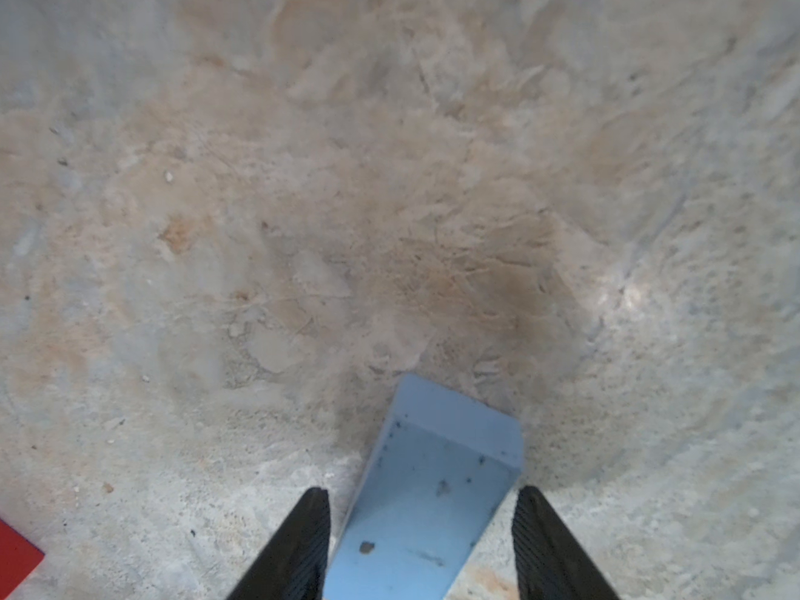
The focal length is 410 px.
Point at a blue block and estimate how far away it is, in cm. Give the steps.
Location: (446, 463)
Edges: (360, 484), (482, 533)
Size in the image = √((482 - 360)² + (533 - 484)²) = 131 px
Actual size ≈ 2.8 cm
Distance from the camera = focal length · actual size / size in the image = 410 · 2.8 / 131 = 8.8 cm
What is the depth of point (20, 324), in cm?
10.8
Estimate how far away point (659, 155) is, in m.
0.072
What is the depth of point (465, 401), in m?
0.093
